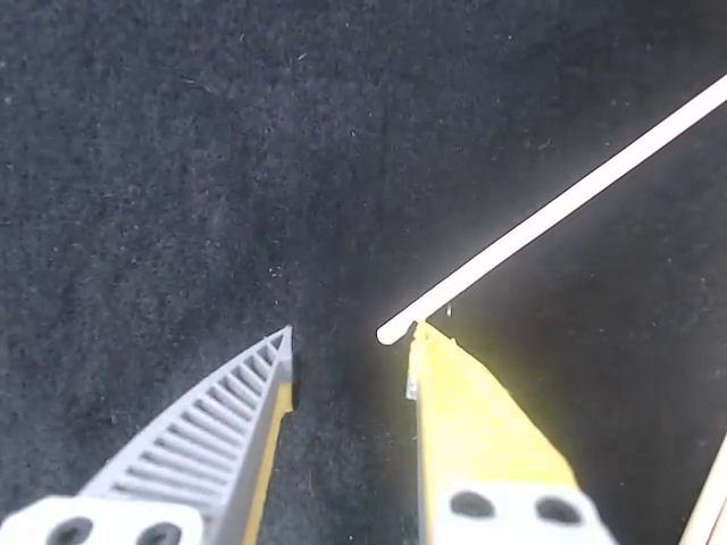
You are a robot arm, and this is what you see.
### Find out if the lone chopstick at <557, 204> is farther than 9 centimetres from the camera
Options: No | Yes
Yes

### Give me the range from the camera to pixel <50, 308>.
Options: 57.8 centimetres | 28.9 centimetres | 115.5 centimetres | 14.5 centimetres
14.5 centimetres

### Does the gap between the lens and pixel <365, 103> exceed 25 centimetres?
Options: Yes | No
No

### Out of pixel <581, 334> and pixel <190, 404>, which is closer in?
Options: pixel <190, 404> | pixel <581, 334>
pixel <190, 404>

### Length of the straight line joining the lone chopstick at <557, 204> and pixel <120, 175>?
Options: 12.5 centimetres | 18.5 centimetres
12.5 centimetres

### Say the depth of pixel <120, 175>.
Options: 14.6 centimetres | 9.1 centimetres
14.6 centimetres

